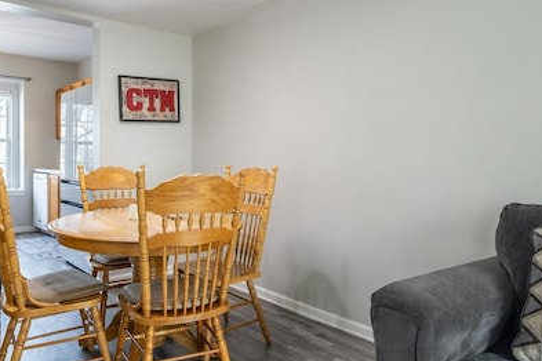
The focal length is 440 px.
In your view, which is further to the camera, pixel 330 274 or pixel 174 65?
pixel 174 65

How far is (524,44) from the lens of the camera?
2124mm

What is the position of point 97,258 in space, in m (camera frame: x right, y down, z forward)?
(-1.11, 0.50, 2.72)

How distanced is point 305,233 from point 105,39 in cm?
228

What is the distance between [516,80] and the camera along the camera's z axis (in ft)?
7.07

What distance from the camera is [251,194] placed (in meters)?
2.79

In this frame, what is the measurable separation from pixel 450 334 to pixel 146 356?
3.77ft

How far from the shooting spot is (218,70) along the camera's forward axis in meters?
3.84

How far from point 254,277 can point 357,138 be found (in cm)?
108

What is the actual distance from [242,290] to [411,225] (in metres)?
1.67

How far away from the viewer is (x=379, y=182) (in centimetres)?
269

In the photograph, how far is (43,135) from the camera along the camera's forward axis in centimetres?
592

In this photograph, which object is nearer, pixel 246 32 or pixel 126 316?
pixel 126 316

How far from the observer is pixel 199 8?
3.35 meters

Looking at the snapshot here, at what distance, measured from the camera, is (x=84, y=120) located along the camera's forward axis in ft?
17.8

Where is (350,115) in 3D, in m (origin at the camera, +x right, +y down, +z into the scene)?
(0.50, -0.42, 2.83)

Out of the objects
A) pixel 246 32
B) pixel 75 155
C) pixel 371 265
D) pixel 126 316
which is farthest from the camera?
pixel 75 155

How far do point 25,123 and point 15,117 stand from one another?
0.59 feet

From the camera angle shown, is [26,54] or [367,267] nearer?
[367,267]

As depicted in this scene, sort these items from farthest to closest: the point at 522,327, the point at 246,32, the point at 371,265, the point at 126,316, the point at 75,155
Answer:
the point at 75,155
the point at 246,32
the point at 371,265
the point at 126,316
the point at 522,327

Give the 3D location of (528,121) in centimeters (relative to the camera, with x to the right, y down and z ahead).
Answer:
(117, -27, 213)

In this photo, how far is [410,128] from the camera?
255 centimetres

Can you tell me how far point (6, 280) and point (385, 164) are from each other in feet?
6.78
